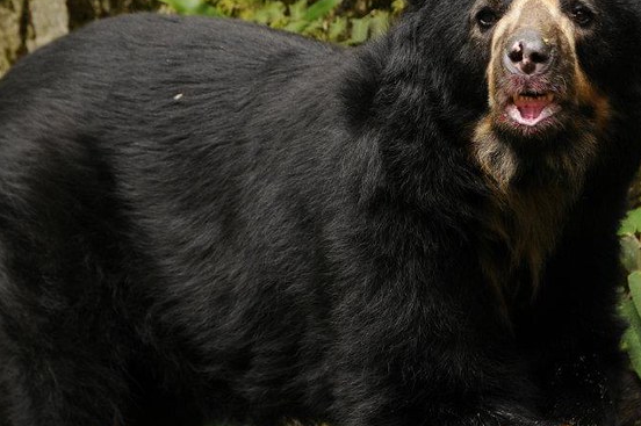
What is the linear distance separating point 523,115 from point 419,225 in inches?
20.7

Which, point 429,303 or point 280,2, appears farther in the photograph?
point 280,2

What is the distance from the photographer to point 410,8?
4396 mm

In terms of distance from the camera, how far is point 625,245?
5339mm

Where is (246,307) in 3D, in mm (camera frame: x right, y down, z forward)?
(-284, 362, 4860)

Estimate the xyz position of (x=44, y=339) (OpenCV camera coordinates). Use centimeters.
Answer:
(-110, 50, 502)

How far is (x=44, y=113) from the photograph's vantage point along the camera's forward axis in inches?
204

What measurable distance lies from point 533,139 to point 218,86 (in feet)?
5.20

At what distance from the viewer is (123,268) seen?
5146 mm

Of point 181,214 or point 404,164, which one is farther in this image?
point 181,214

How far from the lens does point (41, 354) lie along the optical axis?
5.03 metres

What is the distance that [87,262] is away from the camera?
508 cm

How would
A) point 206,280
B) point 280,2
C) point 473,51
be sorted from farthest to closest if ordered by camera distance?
point 280,2 > point 206,280 > point 473,51

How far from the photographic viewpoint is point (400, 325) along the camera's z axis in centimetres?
410

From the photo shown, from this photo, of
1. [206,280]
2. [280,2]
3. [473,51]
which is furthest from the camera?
[280,2]

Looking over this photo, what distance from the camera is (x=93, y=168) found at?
5104 mm

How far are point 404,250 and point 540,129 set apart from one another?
2.00 feet

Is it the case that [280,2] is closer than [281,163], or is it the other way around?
[281,163]

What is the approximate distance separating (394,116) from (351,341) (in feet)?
2.51

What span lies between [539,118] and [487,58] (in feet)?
1.00

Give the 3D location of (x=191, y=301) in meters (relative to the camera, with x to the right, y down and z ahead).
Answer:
(-0.52, 0.35, 5.03)

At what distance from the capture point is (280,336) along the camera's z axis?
4.76 metres

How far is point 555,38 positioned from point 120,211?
6.79 ft
